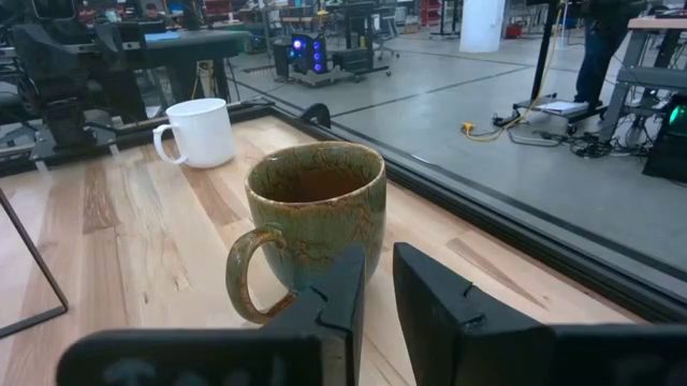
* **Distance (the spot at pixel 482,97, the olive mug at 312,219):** 433 cm
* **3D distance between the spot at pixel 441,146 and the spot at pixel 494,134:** 54 cm
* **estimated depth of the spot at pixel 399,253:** 10 cm
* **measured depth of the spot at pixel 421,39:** 665 cm
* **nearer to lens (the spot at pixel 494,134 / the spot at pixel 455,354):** The spot at pixel 455,354
